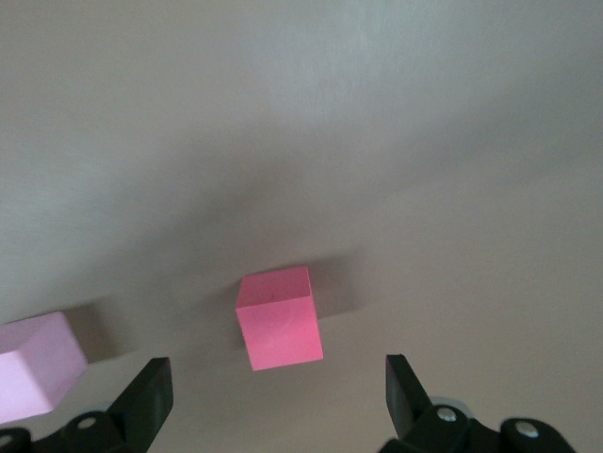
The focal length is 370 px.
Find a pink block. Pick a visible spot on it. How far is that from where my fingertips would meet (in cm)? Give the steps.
Where the fingertips would meet: at (279, 360), depth ≈ 16.4 cm
Pink block: at (42, 359), depth ≈ 30.9 cm
Forward = object depth - fingertip depth = 30.9 - 16.4 = 14.5 cm
Right of the fingertips ≈ -21.3 cm
Down from the fingertips ≈ 5.3 cm
Distance = √(forward² + right² + down²) = √(14.5² + (-21.3)² + 5.3²) = 26.3 cm
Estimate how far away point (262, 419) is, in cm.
38.9
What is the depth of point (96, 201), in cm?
30.4
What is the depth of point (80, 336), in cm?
34.7
